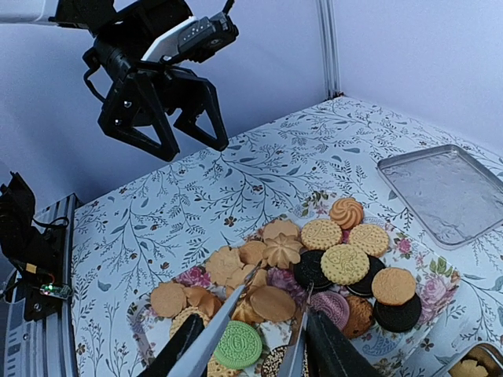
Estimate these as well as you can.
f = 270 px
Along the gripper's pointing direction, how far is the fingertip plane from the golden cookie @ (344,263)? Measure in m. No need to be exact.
To be level with the golden cookie @ (344,263), the gripper must still advance 0.12 m.

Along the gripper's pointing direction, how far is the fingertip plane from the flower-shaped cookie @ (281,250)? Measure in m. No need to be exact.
To be level with the flower-shaped cookie @ (281,250), the gripper must still advance 0.15 m.

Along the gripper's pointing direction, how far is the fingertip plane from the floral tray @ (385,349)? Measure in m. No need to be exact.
To be level with the floral tray @ (385,349), the gripper must still advance 0.04 m.

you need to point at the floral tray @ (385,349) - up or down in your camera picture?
In the camera picture, the jaws need to travel toward the floral tray @ (385,349) by going down.

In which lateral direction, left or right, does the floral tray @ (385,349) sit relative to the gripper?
Measured against the claw, the floral tray @ (385,349) lies right.

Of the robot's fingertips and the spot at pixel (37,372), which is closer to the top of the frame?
The robot's fingertips are nearer the top of the frame than the spot at pixel (37,372).

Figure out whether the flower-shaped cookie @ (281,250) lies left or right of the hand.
Horizontally, the flower-shaped cookie @ (281,250) is offset from the gripper to the right.

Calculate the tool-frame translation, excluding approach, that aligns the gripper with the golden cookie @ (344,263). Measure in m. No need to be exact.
To line the gripper up with the golden cookie @ (344,263) in its own frame, it should move 0.09 m right and 0.08 m down.

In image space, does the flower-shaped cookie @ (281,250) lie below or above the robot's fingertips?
In the photo, the flower-shaped cookie @ (281,250) is above the robot's fingertips.

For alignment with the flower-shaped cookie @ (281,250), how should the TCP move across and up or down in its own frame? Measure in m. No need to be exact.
The sideways and vertical offset from the gripper's axis to the flower-shaped cookie @ (281,250) is 0.03 m right and 0.08 m down.

